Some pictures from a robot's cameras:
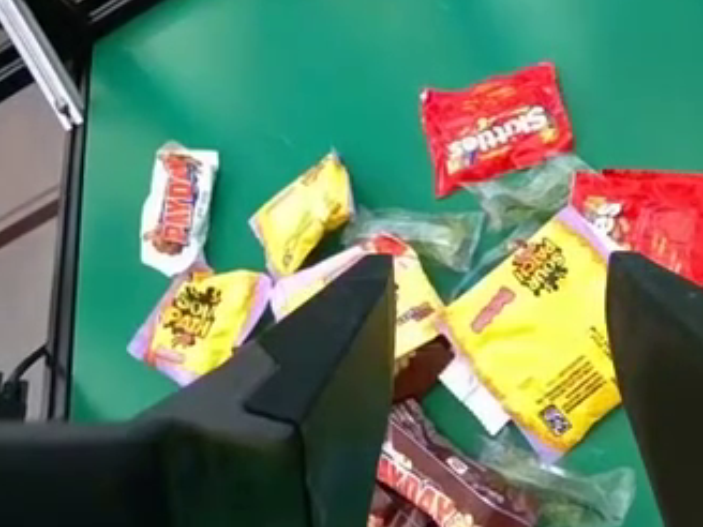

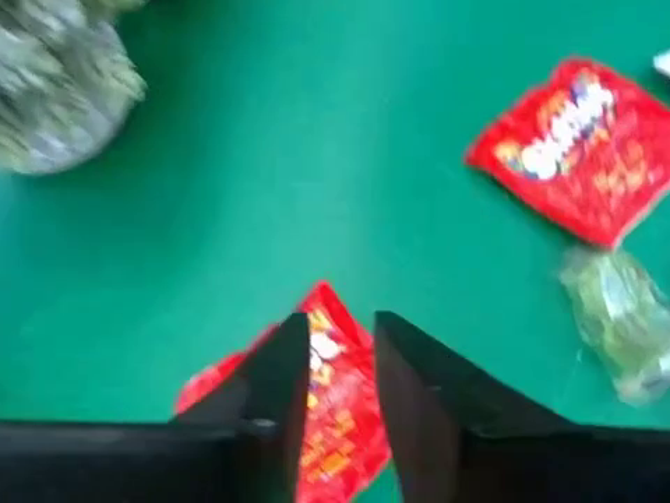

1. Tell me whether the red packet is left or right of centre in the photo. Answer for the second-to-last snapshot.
right
